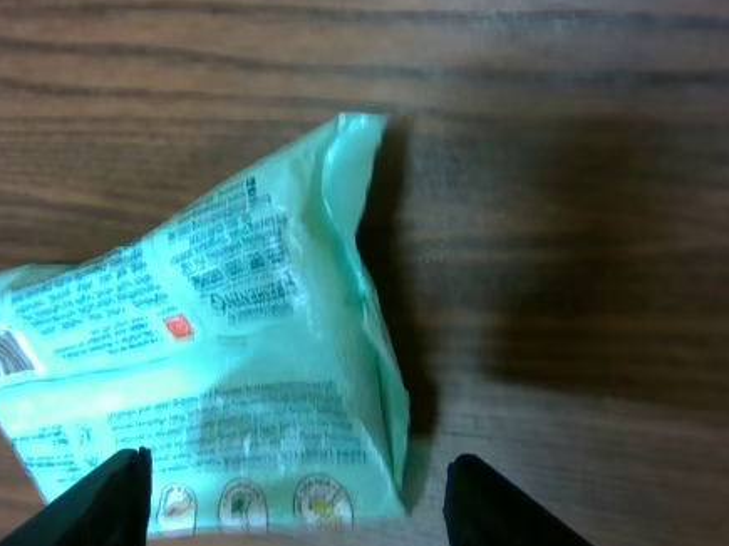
Does the gap between the lens and the surface at (32, 44) exceed 10 inches?
nope

Distance of the surface at (625, 151) from the lens, in inches? No need to be exact.
About 4 inches.

How far are the surface at (505, 175) and the surface at (185, 188) from each other, in inches? No need to be exact.
3 inches

Which is closest to the camera between the surface at (346, 258) and the surface at (185, 188)?
The surface at (346, 258) is nearer.

What is the distance between the camera and the surface at (505, 175), in inches? No need to be exact.
About 4 inches from the camera.

Check whether the distance from the camera to the surface at (570, 347) exceeds 10 inches.
nope

How far is the surface at (570, 347) to the surface at (211, 136), in inches? No need to be exact.
It's about 3 inches.

I need to know if the surface at (211, 136) is closer than 2 inches to the camera.
nope

